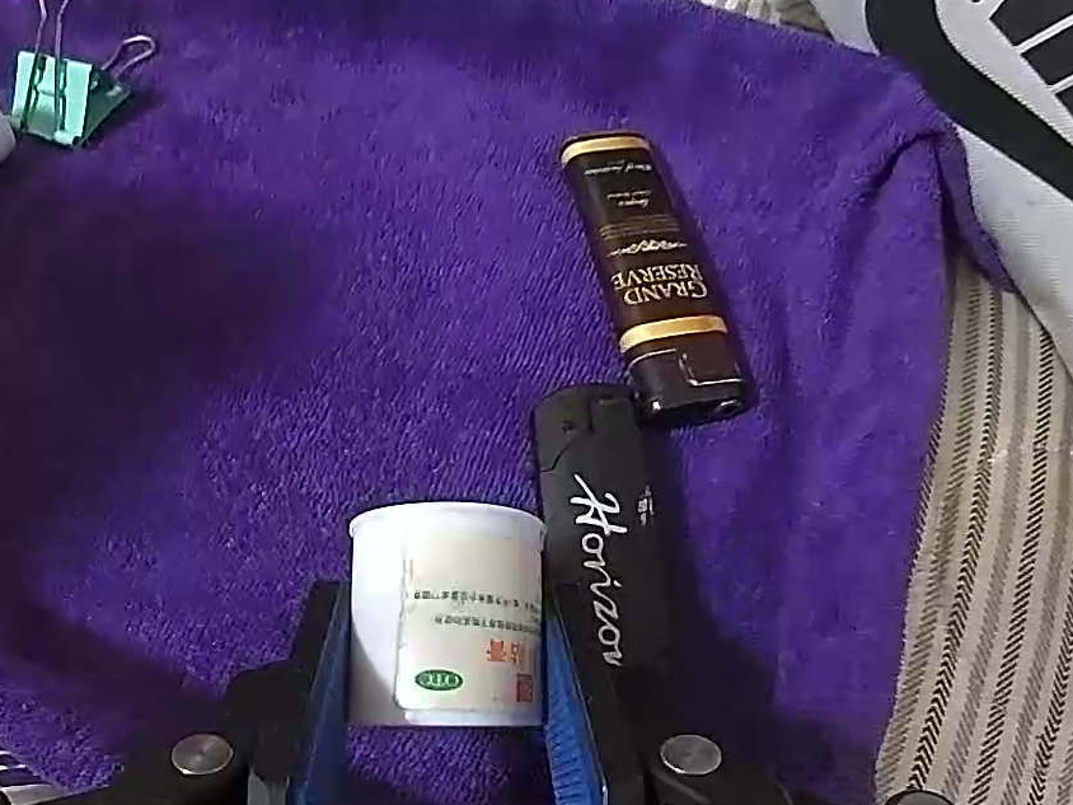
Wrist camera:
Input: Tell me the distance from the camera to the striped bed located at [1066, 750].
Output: 11.7 centimeters
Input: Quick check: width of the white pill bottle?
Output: 2.7 centimeters
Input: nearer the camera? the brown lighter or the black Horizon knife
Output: the black Horizon knife
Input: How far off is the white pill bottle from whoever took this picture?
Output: 10.5 centimeters
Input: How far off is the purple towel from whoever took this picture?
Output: 17.8 centimeters
